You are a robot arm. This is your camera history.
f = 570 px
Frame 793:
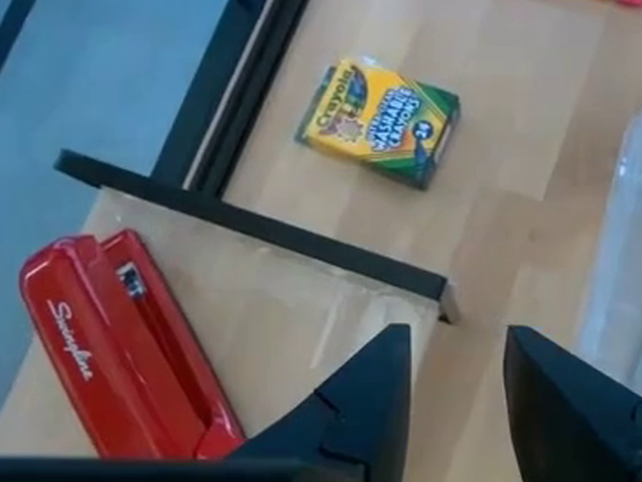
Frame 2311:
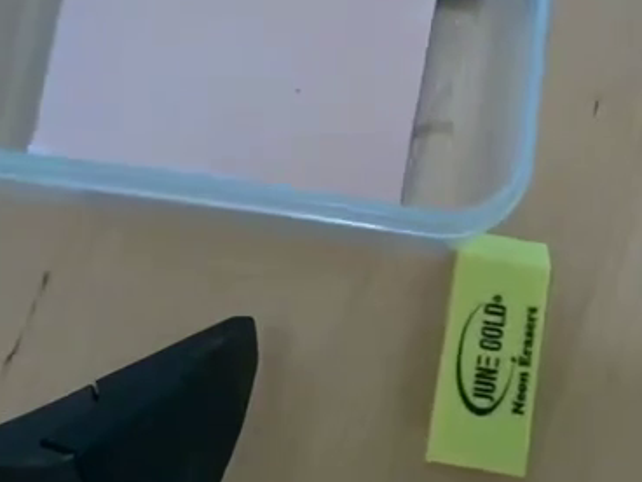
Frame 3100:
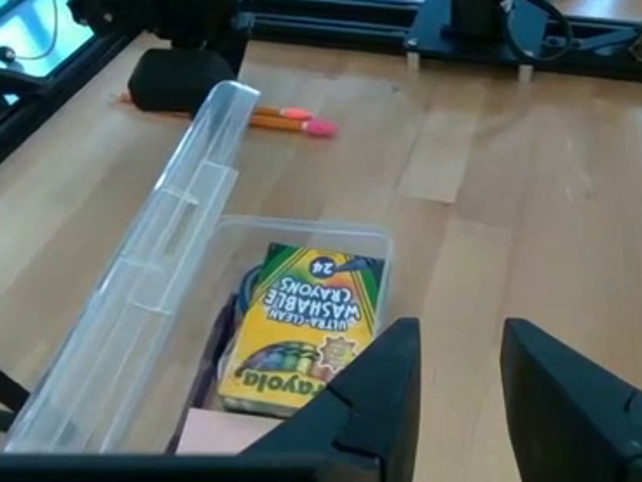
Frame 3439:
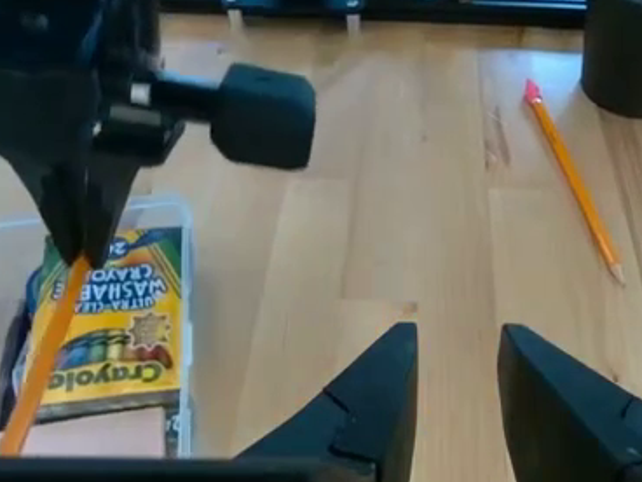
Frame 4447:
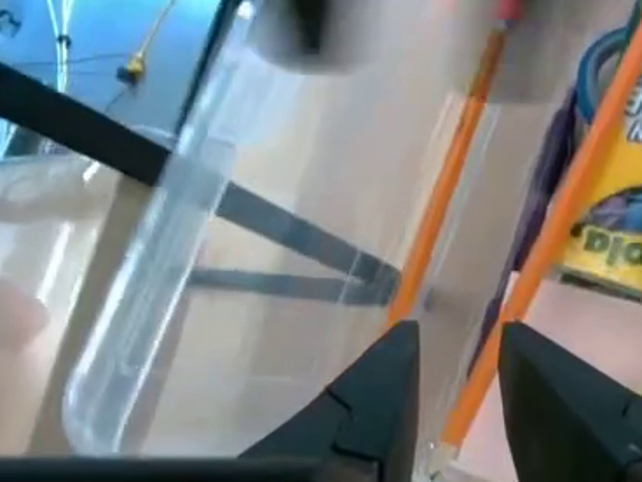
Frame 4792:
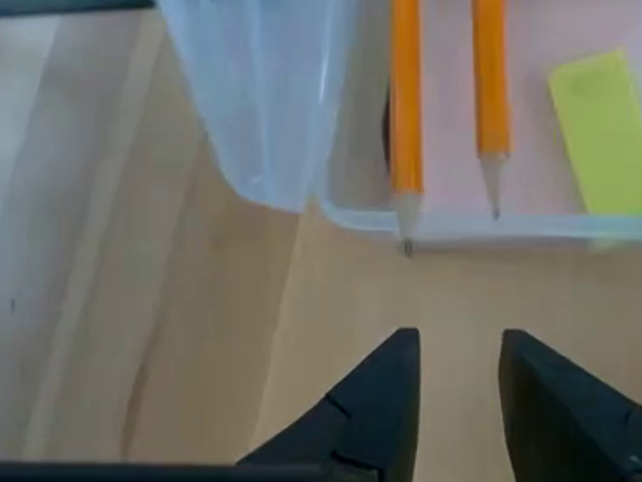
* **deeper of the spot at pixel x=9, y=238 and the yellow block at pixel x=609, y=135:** The spot at pixel x=9, y=238.
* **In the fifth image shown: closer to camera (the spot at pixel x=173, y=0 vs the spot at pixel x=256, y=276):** The spot at pixel x=256, y=276.
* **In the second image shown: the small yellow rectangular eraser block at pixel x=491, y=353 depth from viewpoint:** 11.5 centimetres.
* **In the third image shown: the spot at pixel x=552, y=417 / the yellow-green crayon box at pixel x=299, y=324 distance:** 24.4 centimetres.
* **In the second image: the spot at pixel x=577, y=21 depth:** 13.1 centimetres.
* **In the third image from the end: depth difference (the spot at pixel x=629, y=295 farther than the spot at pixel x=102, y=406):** 4.3 centimetres.
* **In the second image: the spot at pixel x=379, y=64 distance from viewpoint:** 13.3 centimetres.
